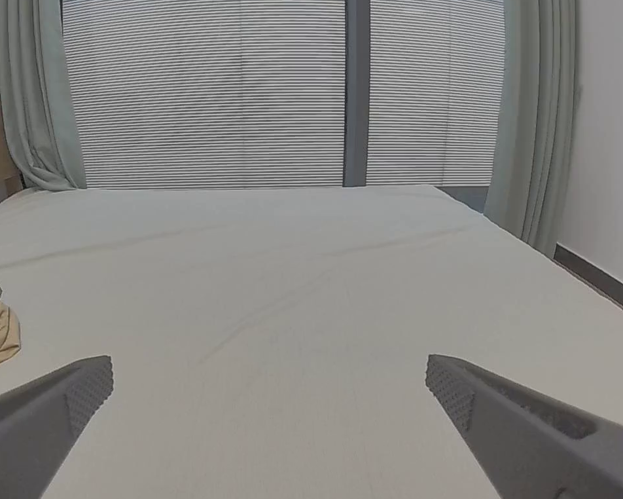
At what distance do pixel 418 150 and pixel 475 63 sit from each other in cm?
50.5

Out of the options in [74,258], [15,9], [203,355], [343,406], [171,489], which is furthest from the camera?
[15,9]

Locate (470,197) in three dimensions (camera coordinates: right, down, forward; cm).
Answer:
(79.6, -23.8, 162.5)

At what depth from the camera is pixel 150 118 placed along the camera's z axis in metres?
1.356

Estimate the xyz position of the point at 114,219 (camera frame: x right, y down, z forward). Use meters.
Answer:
(-0.645, -0.085, 1.004)

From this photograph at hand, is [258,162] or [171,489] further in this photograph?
[258,162]

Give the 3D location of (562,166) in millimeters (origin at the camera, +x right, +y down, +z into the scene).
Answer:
(1245, -355, 1453)

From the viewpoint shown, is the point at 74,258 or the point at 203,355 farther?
the point at 74,258

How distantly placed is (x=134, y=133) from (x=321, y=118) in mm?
882

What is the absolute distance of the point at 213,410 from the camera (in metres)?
0.430

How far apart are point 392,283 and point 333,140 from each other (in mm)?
989

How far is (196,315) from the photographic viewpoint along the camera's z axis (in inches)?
24.11

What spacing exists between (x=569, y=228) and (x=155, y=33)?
2205 millimetres

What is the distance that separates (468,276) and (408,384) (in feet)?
1.259

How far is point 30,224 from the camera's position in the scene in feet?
2.976

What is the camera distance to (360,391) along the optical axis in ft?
1.560

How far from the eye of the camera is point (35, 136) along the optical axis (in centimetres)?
112.2

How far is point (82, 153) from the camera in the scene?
130.4cm

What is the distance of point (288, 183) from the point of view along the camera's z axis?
5.234 ft

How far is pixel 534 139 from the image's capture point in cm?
139.7

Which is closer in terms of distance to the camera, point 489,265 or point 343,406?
point 343,406

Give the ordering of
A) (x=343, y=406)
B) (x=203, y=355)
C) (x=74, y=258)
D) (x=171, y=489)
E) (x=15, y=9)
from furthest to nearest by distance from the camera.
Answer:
(x=15, y=9), (x=74, y=258), (x=203, y=355), (x=343, y=406), (x=171, y=489)

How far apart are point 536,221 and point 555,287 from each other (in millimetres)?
1027
